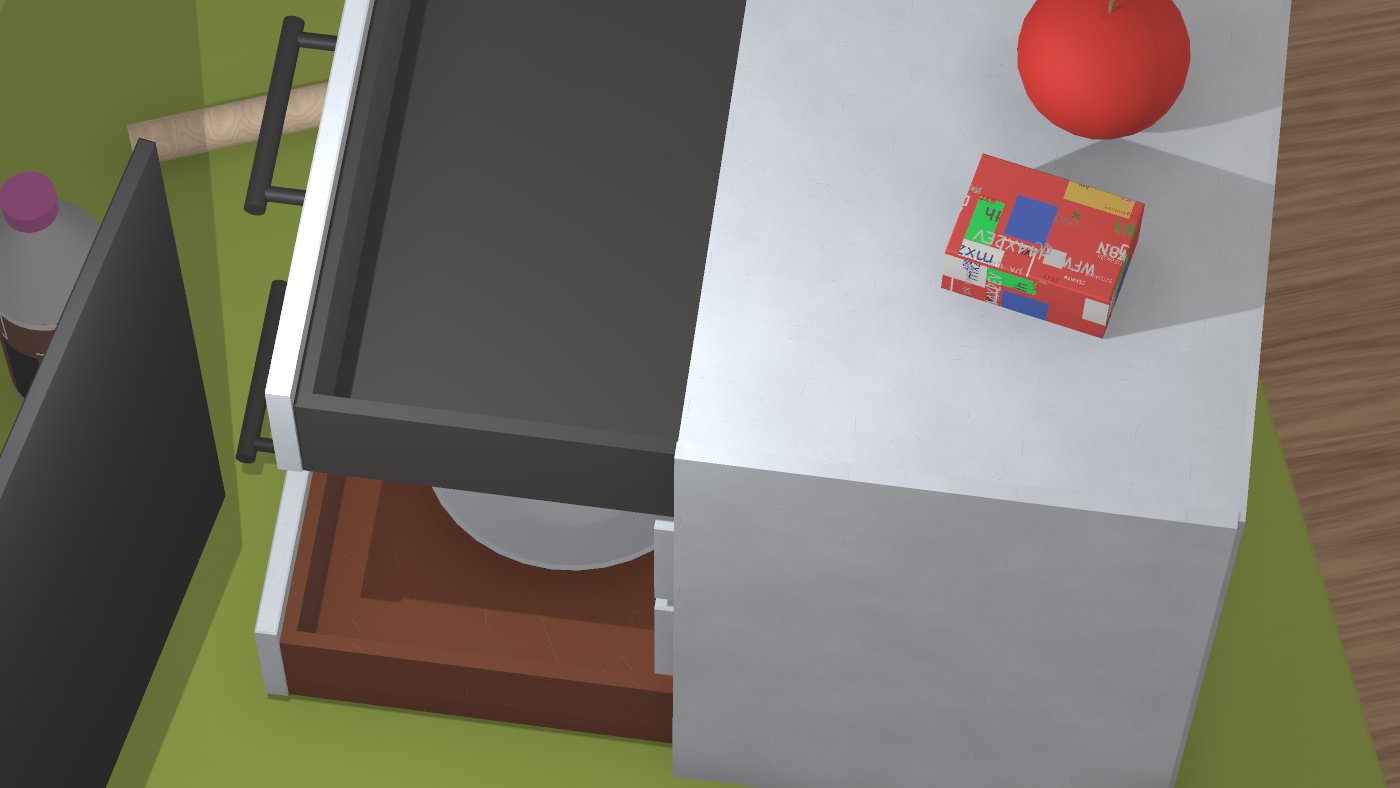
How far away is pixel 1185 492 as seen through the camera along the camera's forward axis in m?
2.055

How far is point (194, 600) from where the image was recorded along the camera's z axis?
244.8cm

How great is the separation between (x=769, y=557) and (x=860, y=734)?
208mm

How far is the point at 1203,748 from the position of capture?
2412 mm

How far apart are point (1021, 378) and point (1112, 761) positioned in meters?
0.304

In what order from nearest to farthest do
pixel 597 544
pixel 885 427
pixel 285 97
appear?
1. pixel 885 427
2. pixel 285 97
3. pixel 597 544

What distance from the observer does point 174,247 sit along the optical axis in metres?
2.079

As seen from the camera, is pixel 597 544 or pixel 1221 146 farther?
pixel 597 544

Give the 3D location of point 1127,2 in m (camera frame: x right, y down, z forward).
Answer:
(0.201, -0.184, 2.089)

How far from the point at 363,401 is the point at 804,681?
0.304 metres

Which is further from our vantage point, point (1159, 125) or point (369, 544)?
point (369, 544)

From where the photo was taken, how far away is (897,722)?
2296mm

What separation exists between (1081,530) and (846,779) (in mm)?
350

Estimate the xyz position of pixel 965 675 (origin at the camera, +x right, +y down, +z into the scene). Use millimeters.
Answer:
(134, 142, 2232)

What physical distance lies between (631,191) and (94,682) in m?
0.363

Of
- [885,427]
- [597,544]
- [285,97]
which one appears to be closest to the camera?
[885,427]

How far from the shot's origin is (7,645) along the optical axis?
1.991m

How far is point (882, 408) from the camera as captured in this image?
6.803 ft

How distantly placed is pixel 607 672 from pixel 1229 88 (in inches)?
18.35

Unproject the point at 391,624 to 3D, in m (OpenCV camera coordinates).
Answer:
(-0.169, 0.126, 2.429)

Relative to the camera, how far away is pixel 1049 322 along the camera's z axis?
2.095 metres

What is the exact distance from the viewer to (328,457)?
7.036ft
